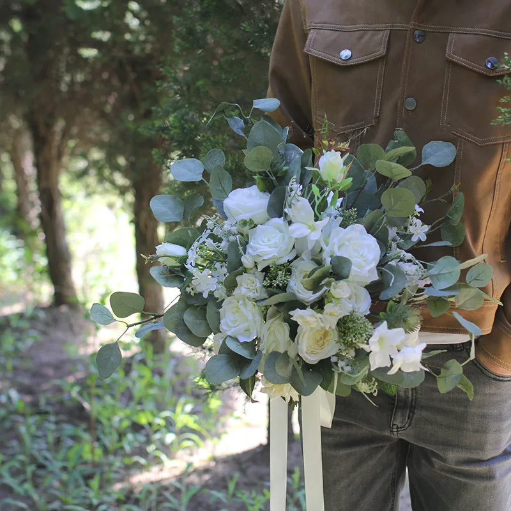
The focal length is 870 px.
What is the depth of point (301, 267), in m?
1.100
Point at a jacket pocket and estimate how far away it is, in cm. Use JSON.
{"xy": [346, 76], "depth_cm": 130.9}
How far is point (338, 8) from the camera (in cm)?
132.2
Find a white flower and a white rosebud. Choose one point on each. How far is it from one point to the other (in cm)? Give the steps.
White flower: at (354, 251), depth ~ 108.4 cm
White rosebud: at (247, 205), depth ~ 114.4 cm
Offset across the image ~ 14.8 cm
Depth offset = 114.4 - 108.4 = 6.0 cm
Straight-line distance = sqrt(offset across the image**2 + depth offset**2) = sqrt(14.8**2 + 6.0**2) = 16.0 cm
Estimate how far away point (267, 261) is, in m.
1.103
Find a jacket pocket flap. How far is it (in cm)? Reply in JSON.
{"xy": [347, 45], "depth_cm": 130.9}
